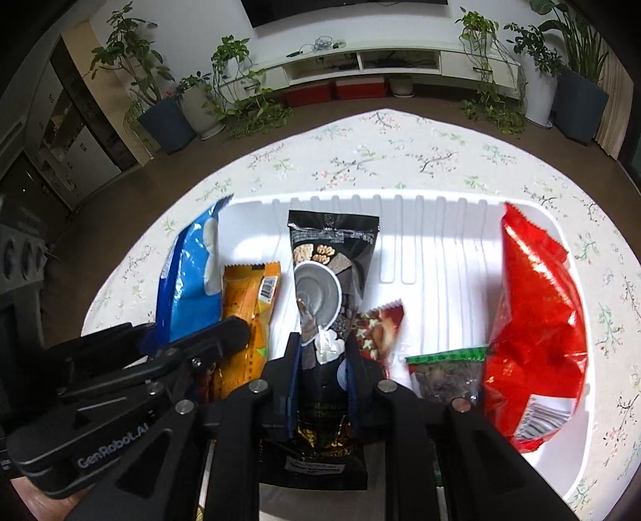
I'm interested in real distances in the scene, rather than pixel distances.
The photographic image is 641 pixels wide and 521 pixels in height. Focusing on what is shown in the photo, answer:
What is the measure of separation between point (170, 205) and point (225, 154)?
0.49 meters

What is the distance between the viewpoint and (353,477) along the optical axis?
78 millimetres

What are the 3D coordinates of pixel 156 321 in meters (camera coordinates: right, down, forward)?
(-0.092, 0.024, 0.114)

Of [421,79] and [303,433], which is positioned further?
[421,79]

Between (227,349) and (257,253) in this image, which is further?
(257,253)

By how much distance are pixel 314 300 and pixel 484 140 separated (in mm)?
286

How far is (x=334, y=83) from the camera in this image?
1.34 meters

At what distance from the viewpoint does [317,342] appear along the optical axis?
10.1 cm

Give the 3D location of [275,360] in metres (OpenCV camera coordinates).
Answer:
(-0.019, 0.033, 0.095)

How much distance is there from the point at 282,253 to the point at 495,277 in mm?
157

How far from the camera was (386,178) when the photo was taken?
0.682 ft

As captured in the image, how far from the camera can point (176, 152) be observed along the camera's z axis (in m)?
1.85

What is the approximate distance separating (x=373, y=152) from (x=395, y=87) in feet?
5.29

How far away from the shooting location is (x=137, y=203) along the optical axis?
155.5 centimetres

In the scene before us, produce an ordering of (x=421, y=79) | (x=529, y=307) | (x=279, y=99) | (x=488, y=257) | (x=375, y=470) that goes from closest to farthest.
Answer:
(x=529, y=307) < (x=375, y=470) < (x=488, y=257) < (x=421, y=79) < (x=279, y=99)

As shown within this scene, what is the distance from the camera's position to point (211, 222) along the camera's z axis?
4.84 inches

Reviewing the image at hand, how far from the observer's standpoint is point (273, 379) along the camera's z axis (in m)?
0.08

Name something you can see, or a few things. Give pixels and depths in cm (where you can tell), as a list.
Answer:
- red bag [533,321]
- orange packet [248,305]: 14.9 cm
- small red-brown packet [381,329]: 12.5 cm
- blue snack packet [192,277]: 11.7 cm
- white ribbed tray [441,202]: 14.5 cm
- green-topped clear packet [445,373]
